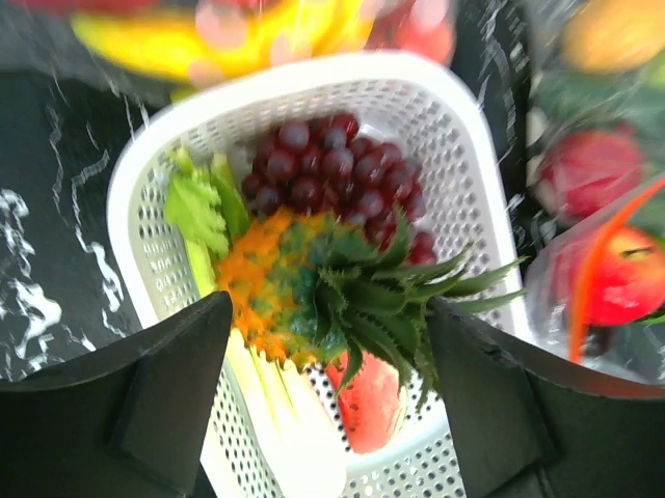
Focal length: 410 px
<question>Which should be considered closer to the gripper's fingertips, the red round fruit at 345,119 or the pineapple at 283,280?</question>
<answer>the pineapple</answer>
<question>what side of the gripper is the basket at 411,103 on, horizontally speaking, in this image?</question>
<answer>right</answer>
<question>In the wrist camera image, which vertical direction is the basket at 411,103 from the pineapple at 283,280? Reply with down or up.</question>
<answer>up</answer>
